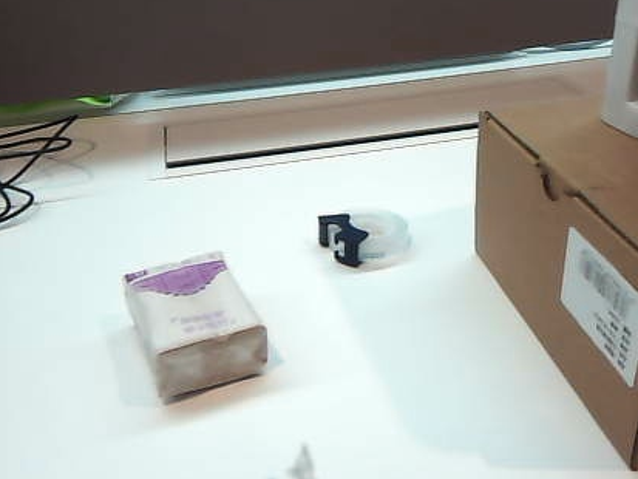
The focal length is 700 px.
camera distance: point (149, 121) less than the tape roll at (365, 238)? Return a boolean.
False
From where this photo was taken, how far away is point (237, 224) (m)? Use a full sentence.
Seen from the camera, point (237, 224) lies at a depth of 0.466 m.
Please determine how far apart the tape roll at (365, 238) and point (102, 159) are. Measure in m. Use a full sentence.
A straight line from the tape roll at (365, 238) to point (102, 159) would be 0.263 m long.
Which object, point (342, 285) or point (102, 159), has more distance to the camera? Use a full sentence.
Of point (342, 285) and point (102, 159), the one sitting further away is point (102, 159).
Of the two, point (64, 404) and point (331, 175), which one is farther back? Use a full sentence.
Checking point (64, 404) against point (331, 175), the farther from the camera turns out to be point (331, 175).
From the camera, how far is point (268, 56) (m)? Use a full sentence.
The depth at point (268, 56) is 0.653 m.
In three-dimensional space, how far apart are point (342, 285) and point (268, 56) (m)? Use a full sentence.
A straight line from point (342, 285) to point (268, 56) would be 0.327 m long.
